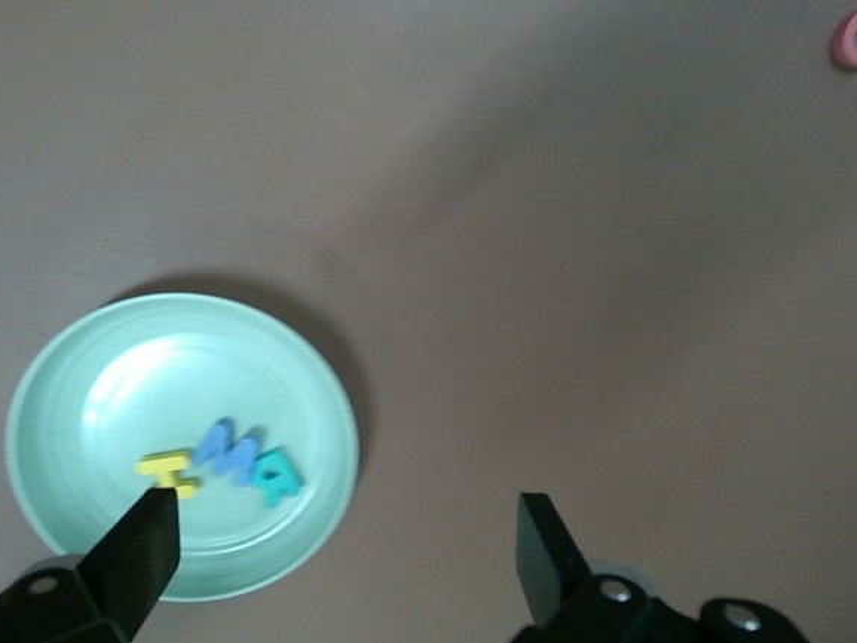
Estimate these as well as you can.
fingertips to the teal letter @ (274, 474)	21 centimeters.
estimated depth of the plate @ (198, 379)	35 centimeters.
